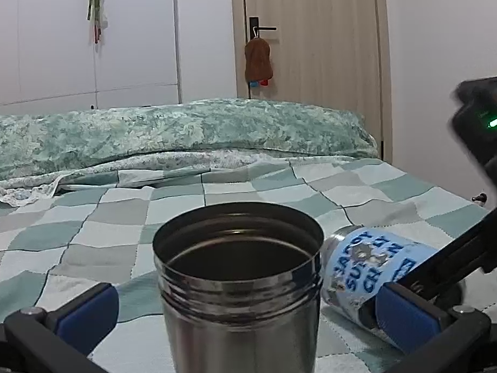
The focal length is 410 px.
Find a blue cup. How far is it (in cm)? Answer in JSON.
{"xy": [368, 263], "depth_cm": 29.6}
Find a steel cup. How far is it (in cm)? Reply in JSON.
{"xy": [239, 301], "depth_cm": 12.4}
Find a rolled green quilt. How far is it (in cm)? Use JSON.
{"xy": [87, 138], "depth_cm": 90.1}
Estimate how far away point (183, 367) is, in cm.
14.3
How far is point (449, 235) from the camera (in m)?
0.451
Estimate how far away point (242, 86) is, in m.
2.099
